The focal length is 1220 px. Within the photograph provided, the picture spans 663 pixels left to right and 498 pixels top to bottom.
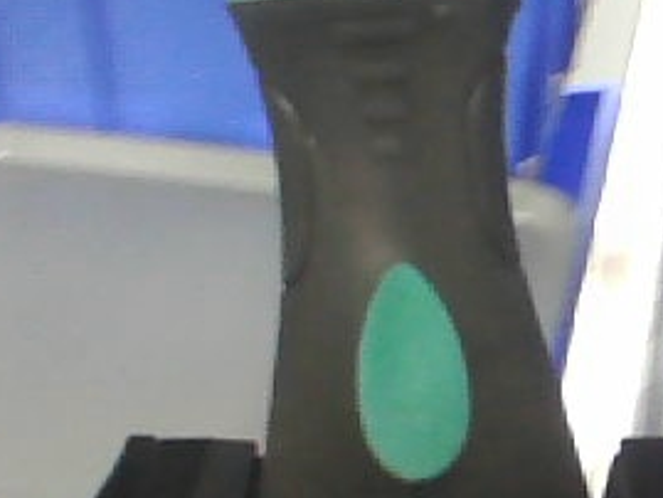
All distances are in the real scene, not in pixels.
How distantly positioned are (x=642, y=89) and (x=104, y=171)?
0.974 feet

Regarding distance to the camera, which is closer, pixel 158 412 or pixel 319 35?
pixel 319 35

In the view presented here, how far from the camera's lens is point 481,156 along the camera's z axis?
0.354ft

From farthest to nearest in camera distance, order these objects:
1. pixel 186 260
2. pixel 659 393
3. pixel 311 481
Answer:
1. pixel 186 260
2. pixel 659 393
3. pixel 311 481

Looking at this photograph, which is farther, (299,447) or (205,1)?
(205,1)

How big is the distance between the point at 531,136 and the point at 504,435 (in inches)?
20.27

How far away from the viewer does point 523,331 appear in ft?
0.353

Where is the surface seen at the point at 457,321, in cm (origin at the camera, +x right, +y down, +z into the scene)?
(1.1, 0.6, 10.6)

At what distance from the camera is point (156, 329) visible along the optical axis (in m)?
0.546

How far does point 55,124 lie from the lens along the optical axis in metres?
0.673

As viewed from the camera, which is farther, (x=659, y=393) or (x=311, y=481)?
(x=659, y=393)

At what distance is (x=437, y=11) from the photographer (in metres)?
0.105

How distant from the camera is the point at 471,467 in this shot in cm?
10.2

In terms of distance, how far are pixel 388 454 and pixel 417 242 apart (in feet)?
0.061

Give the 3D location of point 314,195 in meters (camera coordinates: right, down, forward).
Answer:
(-0.002, -0.005, 0.110)

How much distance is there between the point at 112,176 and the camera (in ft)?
2.140

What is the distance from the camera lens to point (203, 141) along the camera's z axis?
0.649 metres

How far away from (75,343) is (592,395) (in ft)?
0.735

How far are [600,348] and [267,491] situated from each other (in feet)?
1.331

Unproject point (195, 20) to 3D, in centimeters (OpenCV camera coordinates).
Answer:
(-6.7, -11.3, 60.6)

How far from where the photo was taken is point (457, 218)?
0.108m

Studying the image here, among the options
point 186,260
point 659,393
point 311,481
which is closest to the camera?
point 311,481

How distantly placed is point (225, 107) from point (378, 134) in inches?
20.95
